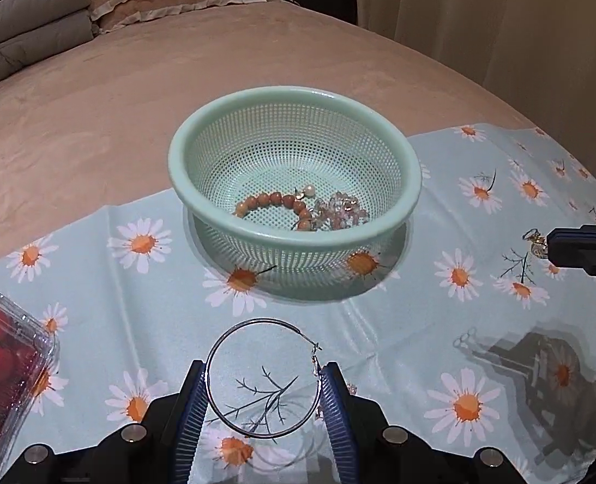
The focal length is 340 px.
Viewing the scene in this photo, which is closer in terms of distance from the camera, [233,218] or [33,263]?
[233,218]

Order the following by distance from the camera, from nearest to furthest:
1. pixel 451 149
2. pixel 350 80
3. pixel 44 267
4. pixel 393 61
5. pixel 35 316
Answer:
pixel 35 316 → pixel 44 267 → pixel 451 149 → pixel 350 80 → pixel 393 61

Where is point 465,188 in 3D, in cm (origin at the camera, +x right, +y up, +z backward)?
(20.3, 6.9, -37.0)

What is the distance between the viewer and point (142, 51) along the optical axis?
25.96 inches

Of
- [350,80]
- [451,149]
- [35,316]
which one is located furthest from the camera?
[350,80]

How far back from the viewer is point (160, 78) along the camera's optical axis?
1.738ft

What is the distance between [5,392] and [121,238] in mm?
173

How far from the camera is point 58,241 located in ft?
0.89

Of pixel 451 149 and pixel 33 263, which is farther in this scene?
pixel 451 149

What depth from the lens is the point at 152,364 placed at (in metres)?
0.21

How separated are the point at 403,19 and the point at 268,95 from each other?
137.2 centimetres

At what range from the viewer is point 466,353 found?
0.25 m

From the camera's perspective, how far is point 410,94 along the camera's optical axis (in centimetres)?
53.3

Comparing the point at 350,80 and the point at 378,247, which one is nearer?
the point at 378,247

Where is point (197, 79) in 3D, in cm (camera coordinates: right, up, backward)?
(-16.4, 28.7, -51.8)

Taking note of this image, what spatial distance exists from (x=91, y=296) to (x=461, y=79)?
85.7 centimetres

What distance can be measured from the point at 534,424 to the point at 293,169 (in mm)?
348

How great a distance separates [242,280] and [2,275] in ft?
0.84

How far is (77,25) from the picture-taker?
797 millimetres

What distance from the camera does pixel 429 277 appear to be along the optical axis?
29.3cm

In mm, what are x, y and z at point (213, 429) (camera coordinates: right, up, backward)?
(-55, -124, -194)

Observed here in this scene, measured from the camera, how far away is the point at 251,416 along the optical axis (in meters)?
0.20

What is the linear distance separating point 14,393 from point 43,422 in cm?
3.5
